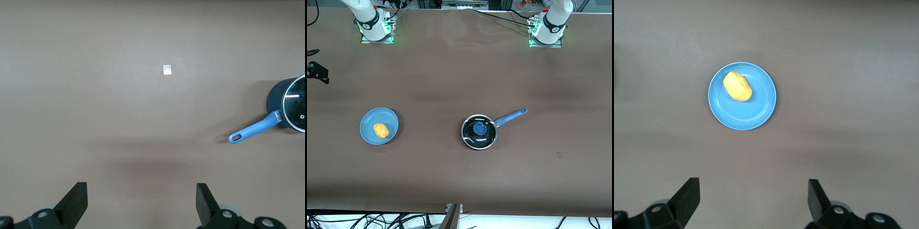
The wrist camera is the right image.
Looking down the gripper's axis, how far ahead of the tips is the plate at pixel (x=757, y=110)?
404 mm
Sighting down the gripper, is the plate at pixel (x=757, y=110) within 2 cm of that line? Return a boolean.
False
